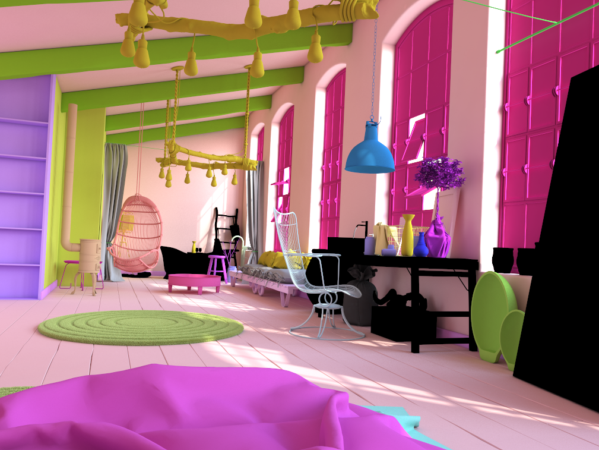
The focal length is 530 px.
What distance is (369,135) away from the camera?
18.0ft

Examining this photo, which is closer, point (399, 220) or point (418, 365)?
point (418, 365)

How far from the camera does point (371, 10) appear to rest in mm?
3224

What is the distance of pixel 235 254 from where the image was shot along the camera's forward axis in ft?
42.8

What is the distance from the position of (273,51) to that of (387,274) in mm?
3475

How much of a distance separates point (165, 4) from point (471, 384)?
10.4ft

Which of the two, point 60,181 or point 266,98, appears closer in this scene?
point 60,181

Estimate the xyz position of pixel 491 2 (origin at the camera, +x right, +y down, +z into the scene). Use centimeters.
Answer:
(177, -204, 486)

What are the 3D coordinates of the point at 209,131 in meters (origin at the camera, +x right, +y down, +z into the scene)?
(-2.23, -2.30, 13.04)

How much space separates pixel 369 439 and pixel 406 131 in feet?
18.3

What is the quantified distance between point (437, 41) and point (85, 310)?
509 cm

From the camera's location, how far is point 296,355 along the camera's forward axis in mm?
4147

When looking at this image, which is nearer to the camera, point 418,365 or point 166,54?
point 418,365

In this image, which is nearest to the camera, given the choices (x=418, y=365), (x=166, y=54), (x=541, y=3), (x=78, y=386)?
(x=78, y=386)

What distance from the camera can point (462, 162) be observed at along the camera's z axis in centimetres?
507

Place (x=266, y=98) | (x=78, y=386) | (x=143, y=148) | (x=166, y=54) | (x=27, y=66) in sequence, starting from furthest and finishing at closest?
(x=143, y=148) → (x=266, y=98) → (x=166, y=54) → (x=27, y=66) → (x=78, y=386)

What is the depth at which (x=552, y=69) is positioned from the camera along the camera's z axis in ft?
14.3

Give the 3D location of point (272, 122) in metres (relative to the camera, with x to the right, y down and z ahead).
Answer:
(-0.58, -2.22, 11.43)

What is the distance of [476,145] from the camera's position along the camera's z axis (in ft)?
16.0

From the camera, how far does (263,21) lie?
3.65m

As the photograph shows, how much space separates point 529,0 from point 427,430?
12.8 feet

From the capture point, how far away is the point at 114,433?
1081mm

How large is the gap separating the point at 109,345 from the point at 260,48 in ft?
15.1
